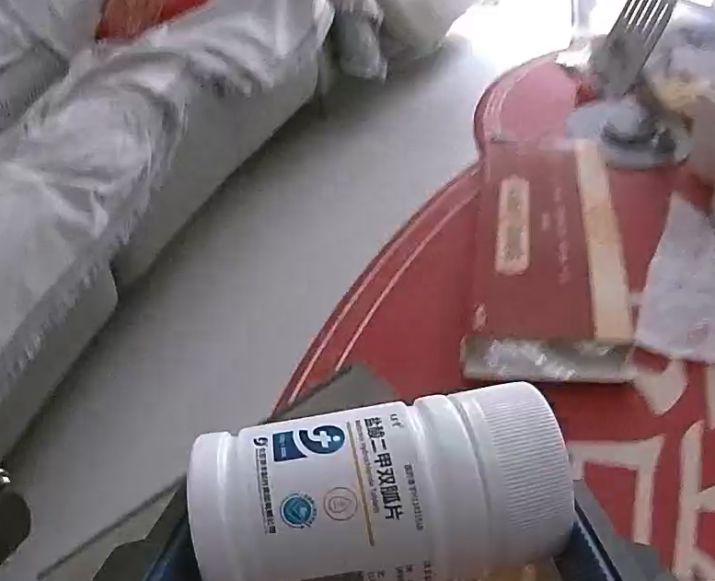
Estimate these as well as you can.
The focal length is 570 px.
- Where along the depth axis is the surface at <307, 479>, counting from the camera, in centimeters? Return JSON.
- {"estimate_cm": 9.2}
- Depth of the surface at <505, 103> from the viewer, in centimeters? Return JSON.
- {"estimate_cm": 84.7}
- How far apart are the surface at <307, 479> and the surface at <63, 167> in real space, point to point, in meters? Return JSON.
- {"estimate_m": 0.956}
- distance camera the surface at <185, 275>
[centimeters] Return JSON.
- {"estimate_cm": 128.9}
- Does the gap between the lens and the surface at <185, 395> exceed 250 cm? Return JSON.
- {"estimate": false}
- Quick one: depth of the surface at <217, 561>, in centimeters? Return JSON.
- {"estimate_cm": 8.7}
